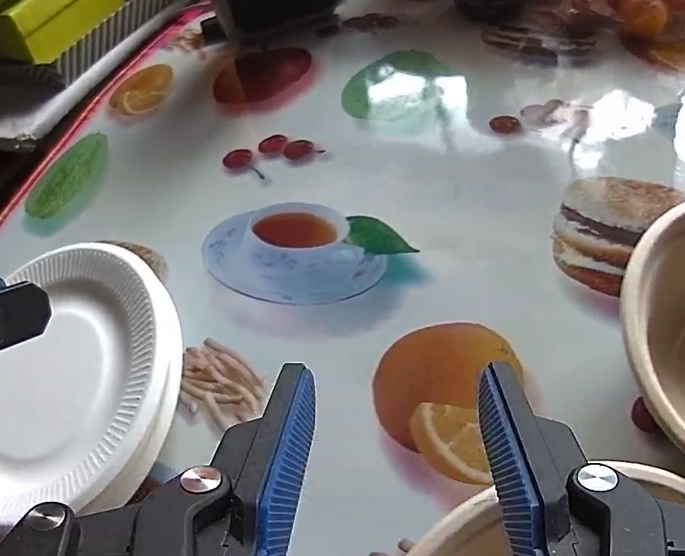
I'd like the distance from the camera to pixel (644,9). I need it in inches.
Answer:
12.6
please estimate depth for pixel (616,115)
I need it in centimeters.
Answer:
29.9
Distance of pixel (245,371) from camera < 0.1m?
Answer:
nope
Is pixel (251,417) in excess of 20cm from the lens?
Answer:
yep
